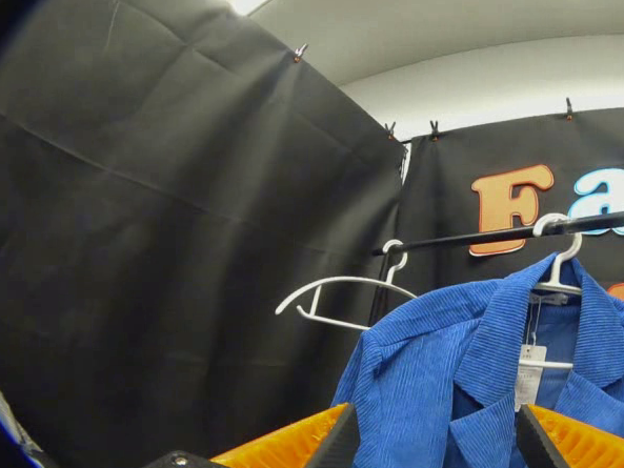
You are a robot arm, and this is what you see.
### Need the farther of the blue corduroy jacket seen at (498, 429) and pixel (446, 82) from the camera.
pixel (446, 82)

### What's the range from the camera to pixel (202, 150) in inches?
30.7

### Hey, which is nearer the camera, pixel (568, 405) or pixel (347, 271)?
pixel (568, 405)

### How far is pixel (519, 80) from where the picture was taken in inches?
62.3

